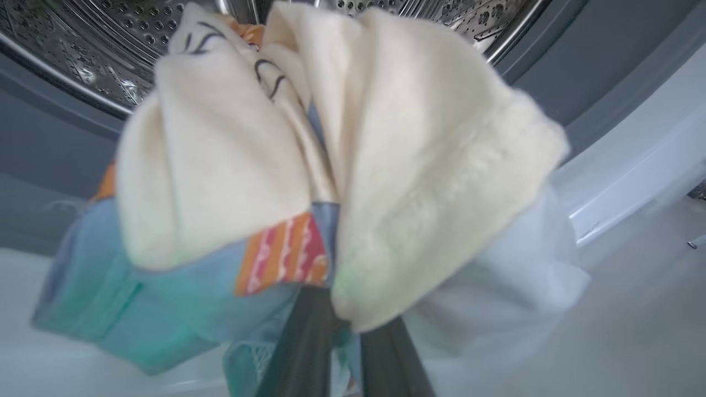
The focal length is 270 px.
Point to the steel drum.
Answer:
(83,44)

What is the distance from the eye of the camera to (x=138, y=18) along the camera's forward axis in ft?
1.067
